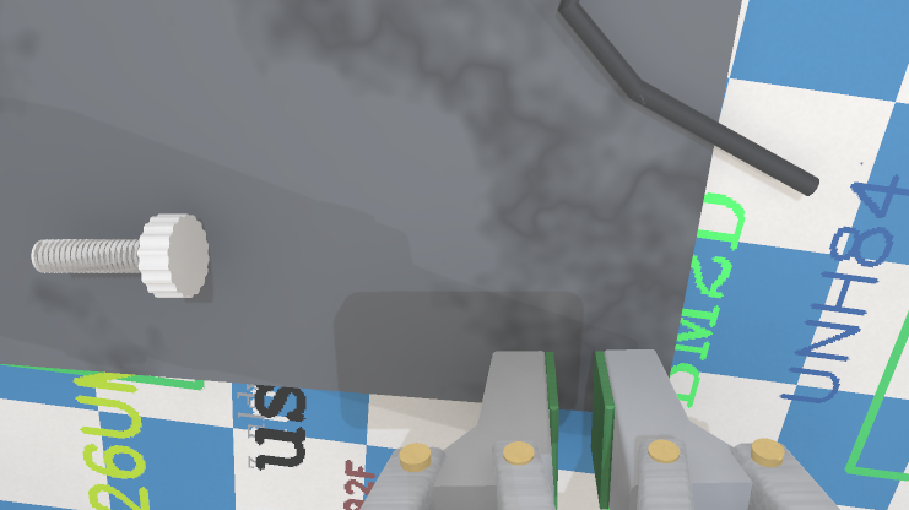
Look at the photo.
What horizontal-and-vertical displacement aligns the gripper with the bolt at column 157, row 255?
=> 69 mm left, 35 mm up.
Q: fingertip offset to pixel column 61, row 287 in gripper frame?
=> 96 mm left, 22 mm up, 6 mm forward.
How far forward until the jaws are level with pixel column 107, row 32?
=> Roughly 7 mm.
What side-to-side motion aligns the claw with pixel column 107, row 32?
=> 77 mm left.
